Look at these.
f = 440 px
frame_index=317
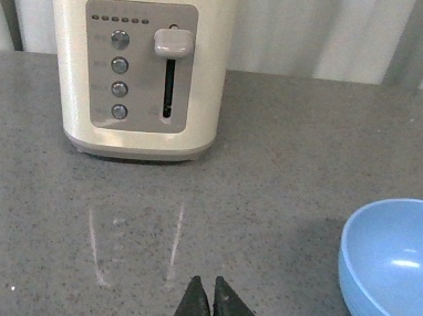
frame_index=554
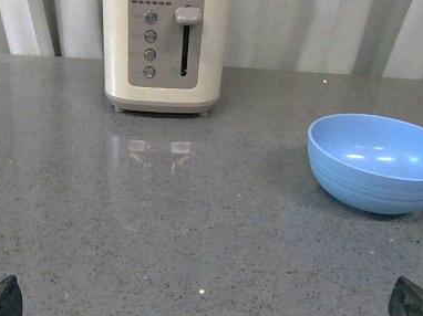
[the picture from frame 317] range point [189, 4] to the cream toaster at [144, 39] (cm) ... 4.4
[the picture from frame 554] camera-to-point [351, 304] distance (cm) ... 30.7
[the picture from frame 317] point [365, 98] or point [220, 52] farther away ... point [365, 98]
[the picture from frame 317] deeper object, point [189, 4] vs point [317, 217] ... point [317, 217]
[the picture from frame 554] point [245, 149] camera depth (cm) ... 50.9
